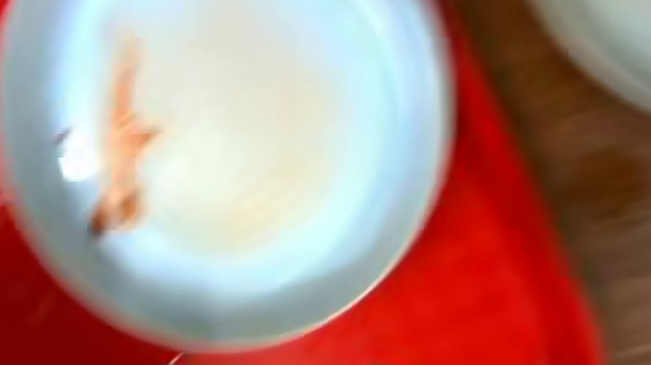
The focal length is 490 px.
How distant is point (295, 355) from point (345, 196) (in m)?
0.078

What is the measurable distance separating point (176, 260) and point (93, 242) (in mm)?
41

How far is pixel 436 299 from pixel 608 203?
0.074 meters

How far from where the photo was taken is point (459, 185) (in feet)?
0.656

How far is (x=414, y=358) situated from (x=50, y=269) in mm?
179

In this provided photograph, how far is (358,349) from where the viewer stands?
0.701ft

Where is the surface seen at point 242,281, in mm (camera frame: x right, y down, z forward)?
(-37, 44, 213)

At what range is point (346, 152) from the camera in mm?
197

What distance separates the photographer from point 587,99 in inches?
7.55

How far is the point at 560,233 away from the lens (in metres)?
0.199

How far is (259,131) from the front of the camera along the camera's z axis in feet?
0.659

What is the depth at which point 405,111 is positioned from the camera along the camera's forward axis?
195mm

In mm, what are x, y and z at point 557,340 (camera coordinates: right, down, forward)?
(92, 63, 201)

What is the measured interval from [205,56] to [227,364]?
0.460ft

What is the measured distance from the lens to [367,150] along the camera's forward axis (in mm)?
197

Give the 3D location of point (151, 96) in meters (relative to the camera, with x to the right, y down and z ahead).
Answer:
(-0.075, -0.037, 0.206)

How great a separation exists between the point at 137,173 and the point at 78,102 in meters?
0.040

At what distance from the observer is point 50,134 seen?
0.209 metres
